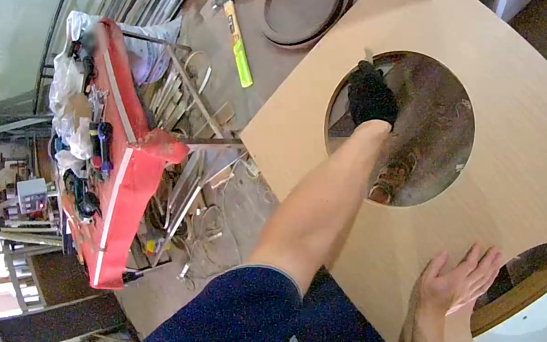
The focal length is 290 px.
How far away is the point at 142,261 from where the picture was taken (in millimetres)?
2067

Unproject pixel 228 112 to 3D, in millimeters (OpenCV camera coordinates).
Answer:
(-276, -343, 1678)

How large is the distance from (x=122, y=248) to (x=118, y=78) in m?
0.976

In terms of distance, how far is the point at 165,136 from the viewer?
1.084 m

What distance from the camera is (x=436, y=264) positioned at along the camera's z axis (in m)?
0.418

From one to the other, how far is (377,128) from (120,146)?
1.000 metres

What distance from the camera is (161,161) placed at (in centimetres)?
116.4

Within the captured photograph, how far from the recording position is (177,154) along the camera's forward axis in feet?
3.905

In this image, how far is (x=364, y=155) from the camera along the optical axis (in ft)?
1.261

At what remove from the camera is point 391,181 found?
1219 mm

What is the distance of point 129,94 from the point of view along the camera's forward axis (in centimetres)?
111.8

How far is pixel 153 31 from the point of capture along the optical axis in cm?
193.7

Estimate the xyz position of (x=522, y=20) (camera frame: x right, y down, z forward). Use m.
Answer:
(0.921, -0.554, 0.648)

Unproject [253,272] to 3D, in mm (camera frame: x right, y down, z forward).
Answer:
(-24, 105, 285)
